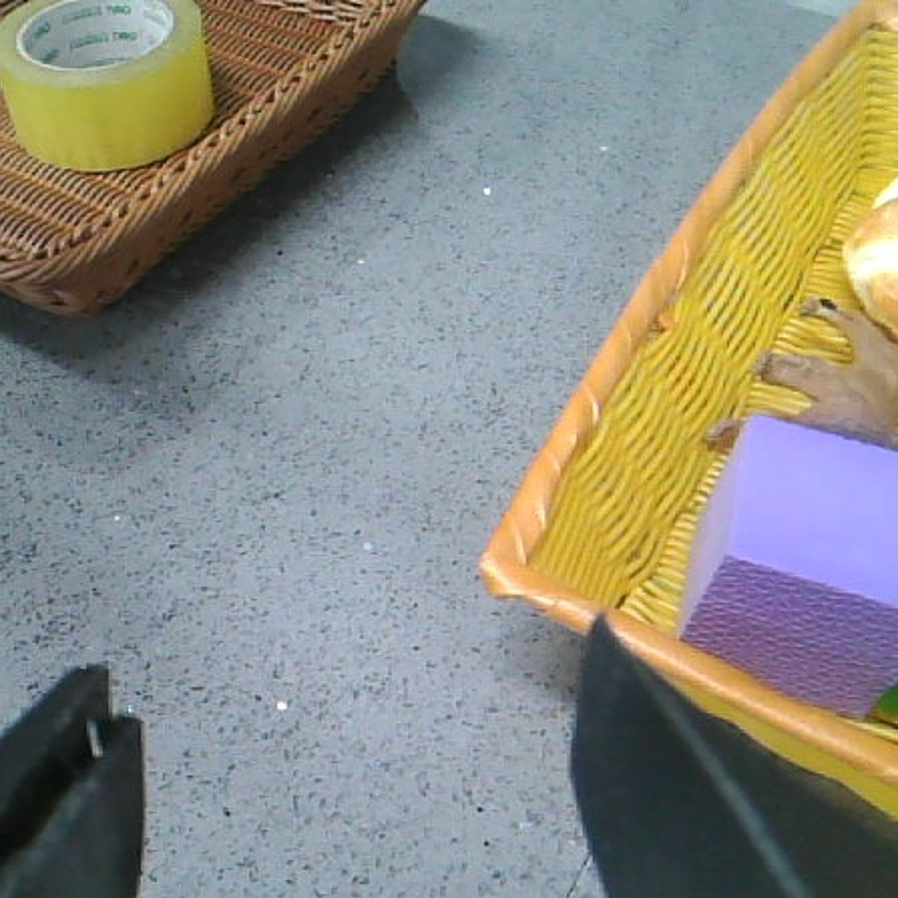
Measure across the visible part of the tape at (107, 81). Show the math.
Physical size ≈ 10.6 cm
Opposite edges: (1, 85), (209, 85)
Size in the image = 209 − 1 = 208 px
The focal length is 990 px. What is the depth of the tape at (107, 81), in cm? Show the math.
Depth = focal length × physical size ÷ size in the image = 990 × 10.6 ÷ 208 = 50.5 cm
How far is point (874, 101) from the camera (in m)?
0.479
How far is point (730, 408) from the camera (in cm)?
39.4
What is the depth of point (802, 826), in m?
0.076
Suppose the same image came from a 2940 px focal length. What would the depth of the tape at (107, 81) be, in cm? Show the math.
Depth = focal length × physical size ÷ size in the image = 2940 × 10.6 ÷ 208 = 149.8 cm
